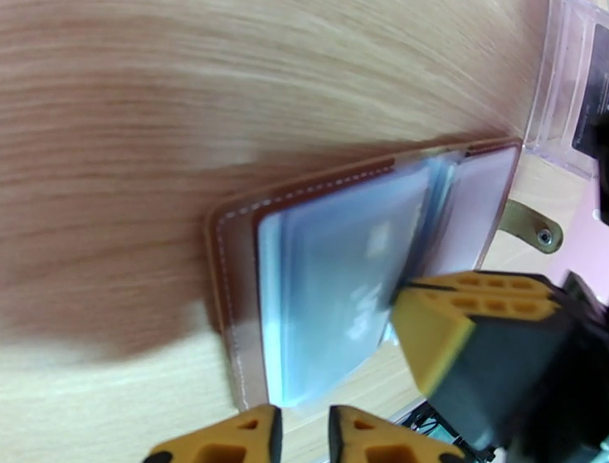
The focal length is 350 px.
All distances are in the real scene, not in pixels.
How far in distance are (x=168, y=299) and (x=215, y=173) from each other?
1.38 inches

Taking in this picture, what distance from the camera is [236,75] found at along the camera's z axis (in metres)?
0.064

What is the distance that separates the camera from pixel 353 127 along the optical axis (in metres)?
0.089

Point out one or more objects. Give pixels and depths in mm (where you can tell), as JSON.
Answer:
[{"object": "clear pouch", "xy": [562, 95]}, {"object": "brown card holder", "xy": [230, 260], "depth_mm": 87}]

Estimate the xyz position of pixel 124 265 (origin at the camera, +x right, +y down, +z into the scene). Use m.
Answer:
(-0.041, 0.007, 0.071)

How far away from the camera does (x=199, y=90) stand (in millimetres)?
61

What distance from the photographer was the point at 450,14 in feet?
0.278

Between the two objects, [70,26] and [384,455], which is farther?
[384,455]

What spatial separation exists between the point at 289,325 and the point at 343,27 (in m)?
0.084

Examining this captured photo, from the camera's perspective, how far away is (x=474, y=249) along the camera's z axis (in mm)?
180

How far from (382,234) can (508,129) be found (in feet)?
0.318

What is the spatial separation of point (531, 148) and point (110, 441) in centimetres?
26.1

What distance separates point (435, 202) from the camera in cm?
12.7

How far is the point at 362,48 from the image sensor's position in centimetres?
7.6

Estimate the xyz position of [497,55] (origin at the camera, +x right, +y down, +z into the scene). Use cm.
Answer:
(7.7, -7.1, 10.9)

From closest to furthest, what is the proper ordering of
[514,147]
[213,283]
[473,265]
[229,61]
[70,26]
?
1. [70,26]
2. [229,61]
3. [213,283]
4. [514,147]
5. [473,265]

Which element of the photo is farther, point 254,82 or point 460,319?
point 460,319

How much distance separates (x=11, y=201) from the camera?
0.047 meters
